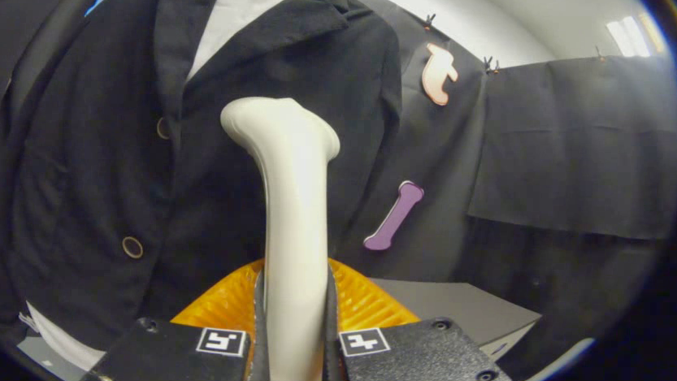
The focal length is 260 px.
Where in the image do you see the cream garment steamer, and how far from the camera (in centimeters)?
[292, 218], 12.3 centimeters

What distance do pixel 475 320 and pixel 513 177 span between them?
71.4cm

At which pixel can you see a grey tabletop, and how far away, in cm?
(463,307), 47.0 cm

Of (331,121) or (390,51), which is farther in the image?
(390,51)

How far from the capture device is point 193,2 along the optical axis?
6.58 inches

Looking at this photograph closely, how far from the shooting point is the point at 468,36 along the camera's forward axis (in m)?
1.098

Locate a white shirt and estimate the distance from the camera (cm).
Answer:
(232, 19), 19.6 cm

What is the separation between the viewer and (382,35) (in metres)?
0.297

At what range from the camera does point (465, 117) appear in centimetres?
101.7

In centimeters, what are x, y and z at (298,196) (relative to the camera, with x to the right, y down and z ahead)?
(-1.9, 0.4, 12.4)

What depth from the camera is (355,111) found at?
0.262 metres

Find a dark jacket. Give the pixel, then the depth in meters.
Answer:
(97, 169), 0.151 meters

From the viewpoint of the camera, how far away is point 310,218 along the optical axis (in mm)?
126

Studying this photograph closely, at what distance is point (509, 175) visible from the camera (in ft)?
2.901

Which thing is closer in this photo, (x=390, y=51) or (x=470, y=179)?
(x=390, y=51)

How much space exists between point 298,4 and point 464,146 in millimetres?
996

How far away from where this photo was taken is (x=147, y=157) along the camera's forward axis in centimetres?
17.4

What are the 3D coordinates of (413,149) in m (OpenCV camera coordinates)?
(0.270, -0.161, 0.899)

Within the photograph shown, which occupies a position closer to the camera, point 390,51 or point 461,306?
point 390,51

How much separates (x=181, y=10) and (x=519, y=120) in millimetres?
1186

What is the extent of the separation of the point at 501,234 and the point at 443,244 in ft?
0.862
